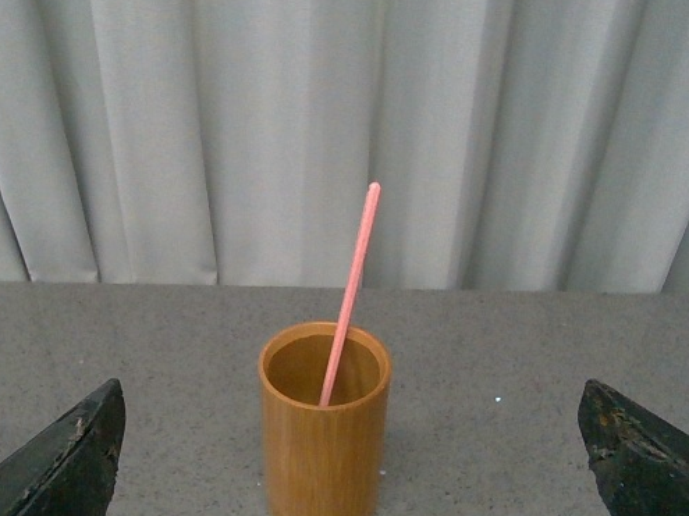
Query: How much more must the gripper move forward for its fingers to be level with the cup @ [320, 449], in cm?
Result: Close to 15.3 centimetres.
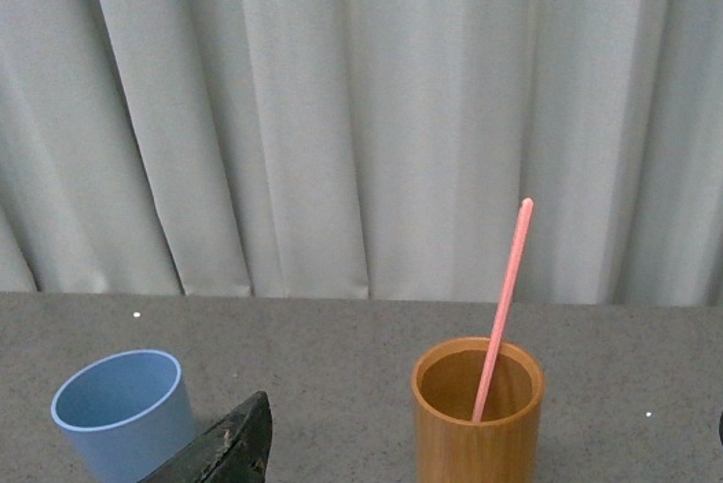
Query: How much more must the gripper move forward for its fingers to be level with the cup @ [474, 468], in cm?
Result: Close to 14.9 centimetres.
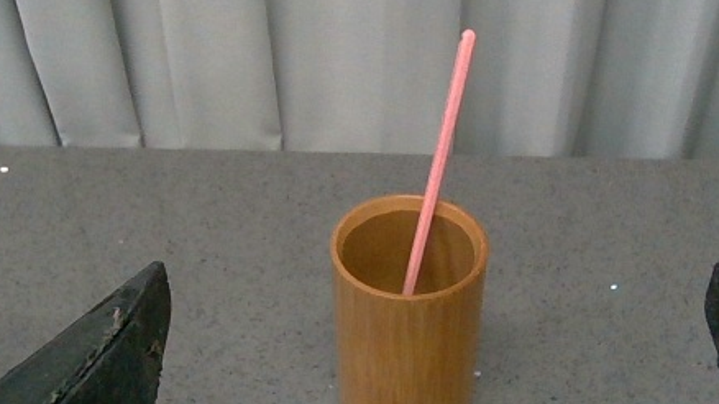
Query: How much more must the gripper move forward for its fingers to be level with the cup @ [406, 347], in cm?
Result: Close to 15.1 centimetres.
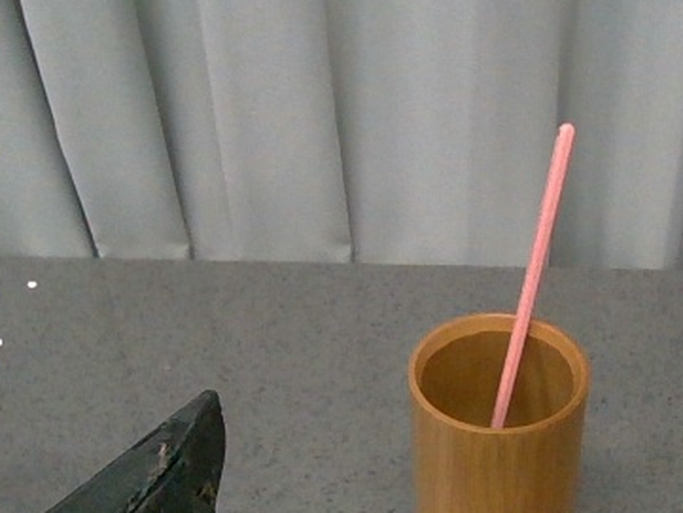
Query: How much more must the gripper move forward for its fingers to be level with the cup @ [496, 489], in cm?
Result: Close to 15.2 centimetres.
